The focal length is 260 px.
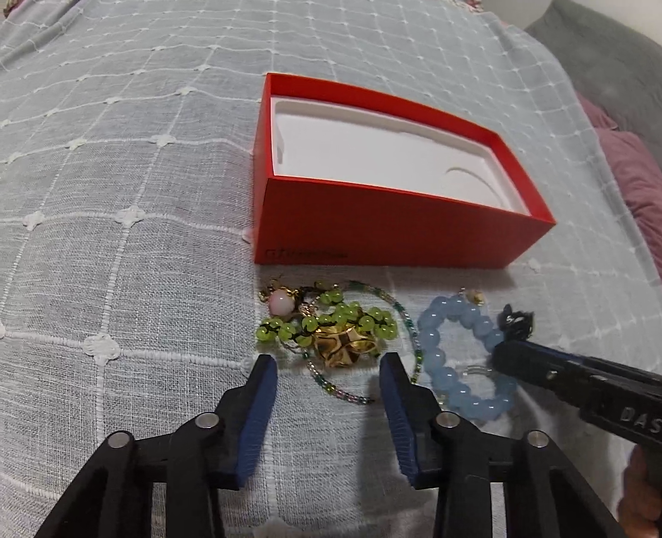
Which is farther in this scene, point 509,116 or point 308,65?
point 509,116

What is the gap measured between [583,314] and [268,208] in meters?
0.282

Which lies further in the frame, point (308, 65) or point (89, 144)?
point (308, 65)

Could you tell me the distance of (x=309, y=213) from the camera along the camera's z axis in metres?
0.117

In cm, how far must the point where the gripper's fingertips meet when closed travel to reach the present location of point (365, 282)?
4.3

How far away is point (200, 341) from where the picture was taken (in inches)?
4.43

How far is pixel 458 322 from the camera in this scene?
0.159 m

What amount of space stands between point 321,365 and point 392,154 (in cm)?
12.2

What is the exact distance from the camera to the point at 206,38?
0.882 ft

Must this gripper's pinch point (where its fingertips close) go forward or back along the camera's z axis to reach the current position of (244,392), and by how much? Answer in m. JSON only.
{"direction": "back", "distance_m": 0.044}

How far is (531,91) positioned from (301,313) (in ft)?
2.284

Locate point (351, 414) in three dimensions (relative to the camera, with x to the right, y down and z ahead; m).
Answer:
(0.009, 0.058, 0.116)

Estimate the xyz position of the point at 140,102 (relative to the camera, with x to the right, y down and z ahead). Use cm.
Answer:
(-15.5, -14.2, 17.6)

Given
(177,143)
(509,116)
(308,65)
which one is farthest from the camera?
(509,116)

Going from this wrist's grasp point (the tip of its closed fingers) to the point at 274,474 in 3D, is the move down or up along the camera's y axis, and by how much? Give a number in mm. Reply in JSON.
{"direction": "down", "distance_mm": 40}

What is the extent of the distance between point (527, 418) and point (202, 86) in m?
0.350

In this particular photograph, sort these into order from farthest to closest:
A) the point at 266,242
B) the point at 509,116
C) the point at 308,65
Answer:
the point at 509,116 > the point at 308,65 > the point at 266,242

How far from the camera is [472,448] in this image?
62 mm

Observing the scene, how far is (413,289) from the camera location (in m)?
0.161

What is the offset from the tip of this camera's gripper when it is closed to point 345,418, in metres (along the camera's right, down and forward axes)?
(0.006, 0.024, -0.016)

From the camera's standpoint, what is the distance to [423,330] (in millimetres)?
149

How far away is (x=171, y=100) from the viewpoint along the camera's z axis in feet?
0.609

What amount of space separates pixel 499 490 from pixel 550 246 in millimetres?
230

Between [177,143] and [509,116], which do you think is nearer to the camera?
[177,143]

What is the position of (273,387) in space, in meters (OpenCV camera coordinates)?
(-0.021, 0.040, 0.102)

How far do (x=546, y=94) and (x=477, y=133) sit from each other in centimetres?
51.5

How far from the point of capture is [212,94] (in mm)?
201
